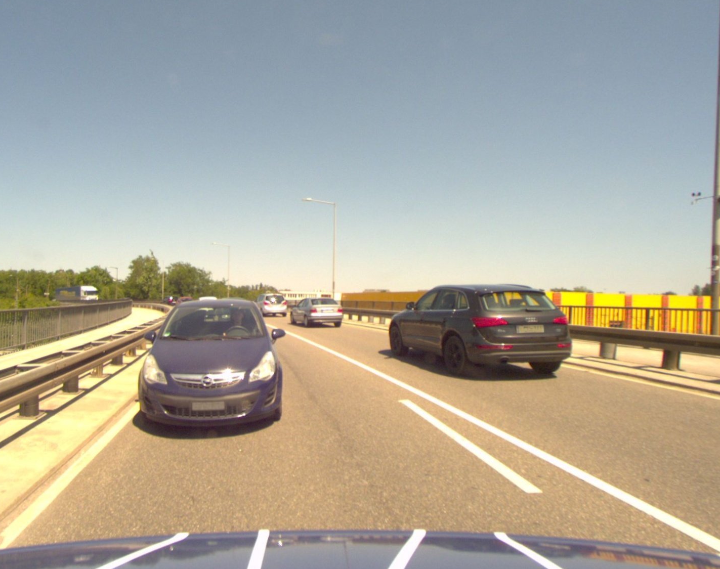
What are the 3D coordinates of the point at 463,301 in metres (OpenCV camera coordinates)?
(1.80, 0.32, 9.10)

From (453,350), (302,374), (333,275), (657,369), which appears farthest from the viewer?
(333,275)

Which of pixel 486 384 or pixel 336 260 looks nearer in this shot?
pixel 486 384

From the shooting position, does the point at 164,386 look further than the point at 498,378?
No

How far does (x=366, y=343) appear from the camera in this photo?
49.3 feet

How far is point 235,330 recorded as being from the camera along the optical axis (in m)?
6.61

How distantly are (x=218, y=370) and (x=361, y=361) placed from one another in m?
6.53

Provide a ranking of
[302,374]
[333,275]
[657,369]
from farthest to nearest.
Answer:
[333,275]
[657,369]
[302,374]

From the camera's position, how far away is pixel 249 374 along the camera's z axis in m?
5.06

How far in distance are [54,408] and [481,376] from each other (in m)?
6.43

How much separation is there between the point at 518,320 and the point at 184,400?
5.25 m

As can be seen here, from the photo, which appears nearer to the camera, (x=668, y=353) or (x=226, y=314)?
(x=226, y=314)

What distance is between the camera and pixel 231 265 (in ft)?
203

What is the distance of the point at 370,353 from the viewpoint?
41.2ft

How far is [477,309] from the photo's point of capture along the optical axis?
8258 millimetres

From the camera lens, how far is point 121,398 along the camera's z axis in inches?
256

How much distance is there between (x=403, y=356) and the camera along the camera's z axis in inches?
429

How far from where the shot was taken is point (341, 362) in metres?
10.9

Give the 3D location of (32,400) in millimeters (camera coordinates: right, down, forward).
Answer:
(-3431, 1218, 4214)

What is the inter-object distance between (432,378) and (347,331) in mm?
10771

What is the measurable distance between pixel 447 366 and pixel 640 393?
338 cm

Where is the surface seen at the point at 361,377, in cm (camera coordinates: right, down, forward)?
(-3, 185, 927)

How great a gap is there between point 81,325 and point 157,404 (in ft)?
39.4
